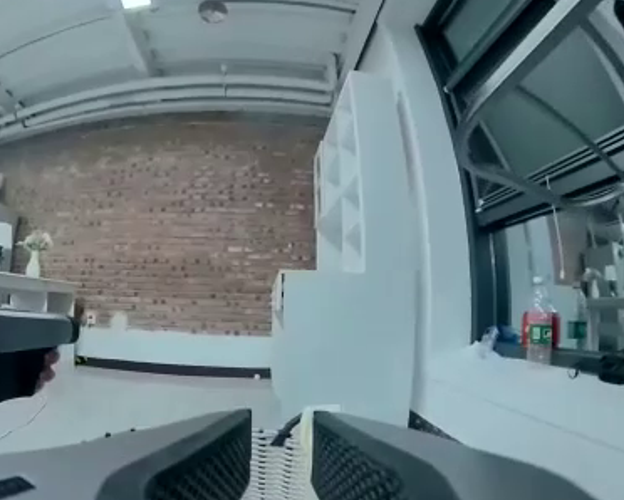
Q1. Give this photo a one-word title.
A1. Room

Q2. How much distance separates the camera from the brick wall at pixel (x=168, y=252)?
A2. Roughly 1.99 m.

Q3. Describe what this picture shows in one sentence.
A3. A wide-angle view of a room with a brick wall, white shelving, exposed ceiling pipes and a dark-framed window, with dark gripper jaws in the foreground.

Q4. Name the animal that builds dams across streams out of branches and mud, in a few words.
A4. The beaver

